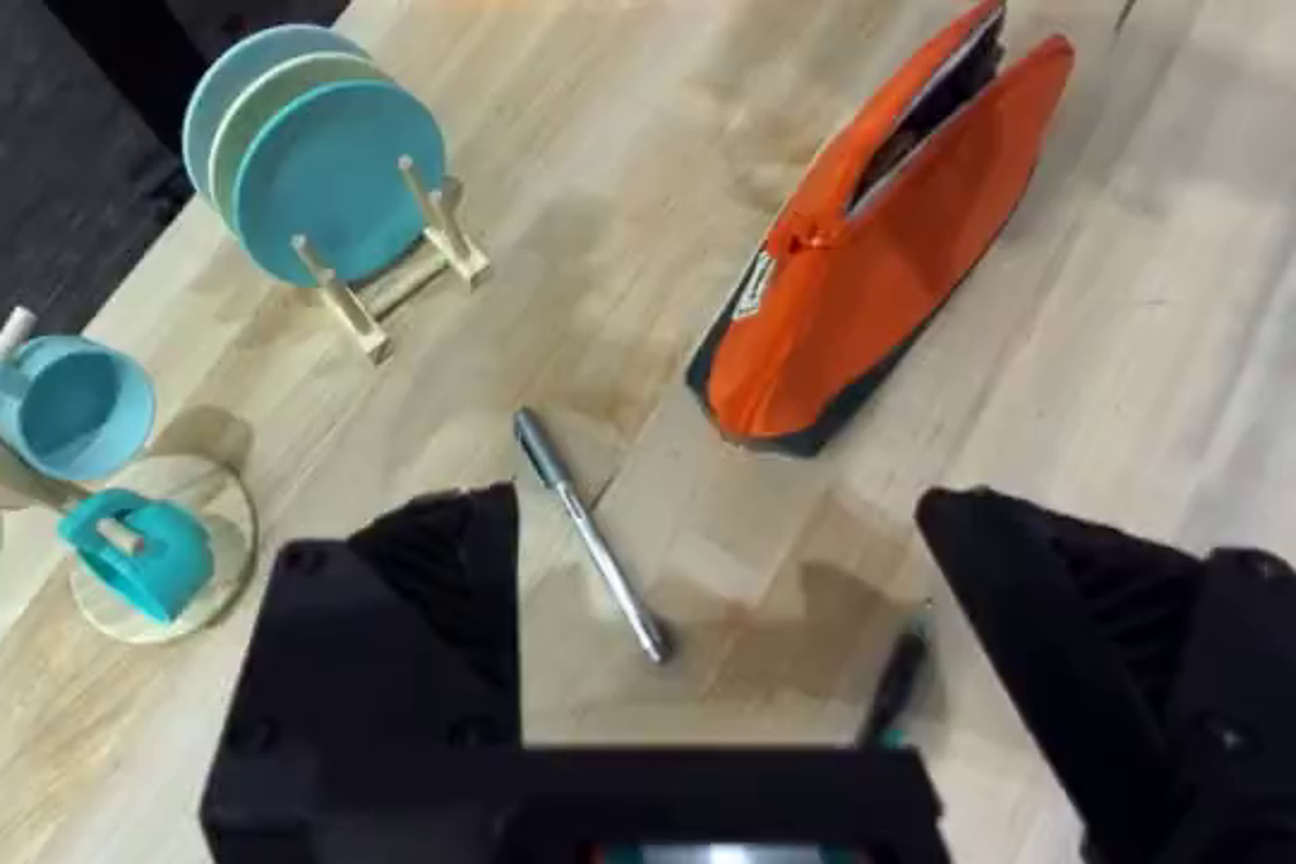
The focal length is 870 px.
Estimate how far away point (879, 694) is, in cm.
38.3
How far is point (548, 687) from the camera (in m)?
0.409
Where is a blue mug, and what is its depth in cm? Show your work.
Location: (73, 392)
Endpoints: (55, 337), (55, 476)
Apparent size = 476 - 337 = 139 px
Actual size ≈ 5.6 cm
Distance = focal length × actual size / apparent size = 870 × 5.6 / 139 = 35.1 cm
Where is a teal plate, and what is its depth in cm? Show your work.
Location: (322, 190)
Endpoints: (259, 263), (418, 104)
Apparent size = √((418 - 259)² + (263 - 104)²) = 225 px
Actual size ≈ 11.1 cm
Distance = focal length × actual size / apparent size = 870 × 11.1 / 225 = 42.9 cm
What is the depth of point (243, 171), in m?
0.399
